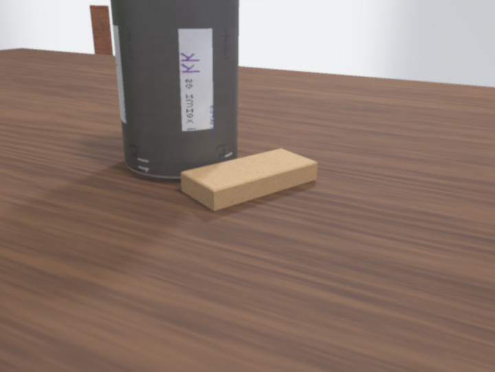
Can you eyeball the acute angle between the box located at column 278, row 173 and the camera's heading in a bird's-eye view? 51 degrees
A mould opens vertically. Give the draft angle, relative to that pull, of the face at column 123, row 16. 0 degrees
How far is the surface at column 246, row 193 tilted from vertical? 0 degrees
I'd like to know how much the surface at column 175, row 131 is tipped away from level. 90 degrees
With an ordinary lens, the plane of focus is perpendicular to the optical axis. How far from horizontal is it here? 67 degrees
